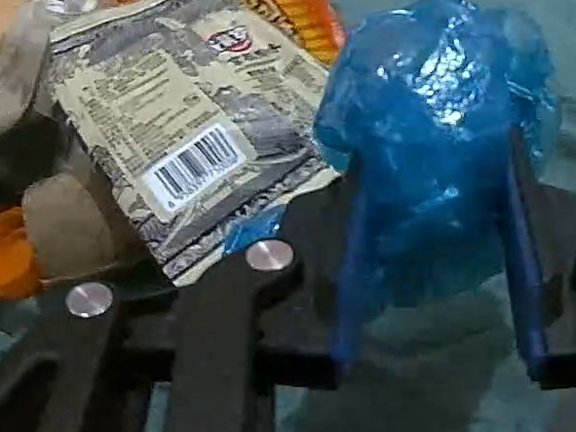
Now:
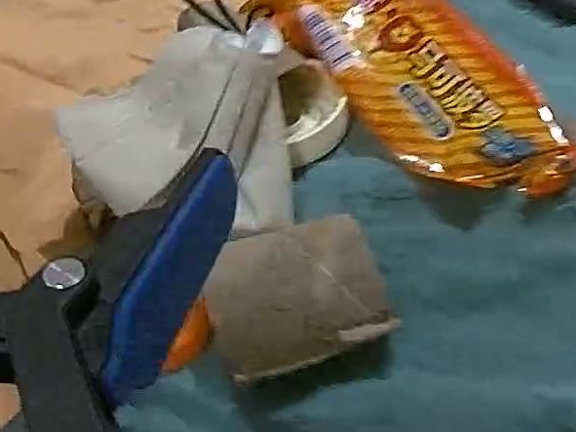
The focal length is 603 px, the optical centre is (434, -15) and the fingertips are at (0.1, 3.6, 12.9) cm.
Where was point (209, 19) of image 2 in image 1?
out of view
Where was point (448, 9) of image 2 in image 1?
out of view
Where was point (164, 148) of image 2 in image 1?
[11, 107]
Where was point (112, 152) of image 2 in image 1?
out of view
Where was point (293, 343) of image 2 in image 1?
[90, 265]
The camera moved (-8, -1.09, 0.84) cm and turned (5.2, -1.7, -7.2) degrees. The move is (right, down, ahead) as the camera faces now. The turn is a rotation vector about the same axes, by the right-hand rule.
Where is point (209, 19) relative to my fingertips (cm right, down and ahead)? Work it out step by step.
Same point in image 1: out of view, so can't triangulate
Estimated depth ≈ 22.9 cm
Right of the camera ≈ -9.0 cm
Down from the camera ≈ 1.4 cm
Offset = (right, down, depth) − fingertips = (-9.0, 1.4, 22.9) − (0.1, 3.6, 12.9) = (-9.1, -2.2, 10.0) cm
Between the fingers? no
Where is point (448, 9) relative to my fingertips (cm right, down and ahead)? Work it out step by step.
Same point in image 1: out of view, so can't triangulate
Estimated depth ≈ 27.8 cm
Right of the camera = (x − centre x) × depth ÷ focal length = (448 − 434) × 27.8 ÷ 603 = 0.6 cm
Down from the camera = (y − centre y) × depth ÷ focal length = (9 − (-15)) × 27.8 ÷ 603 = 1.1 cm
Offset = (right, down, depth) − fingertips = (0.6, 1.1, 27.8) − (0.1, 3.6, 12.9) = (0.5, -2.5, 14.9) cm
Between the fingers? no
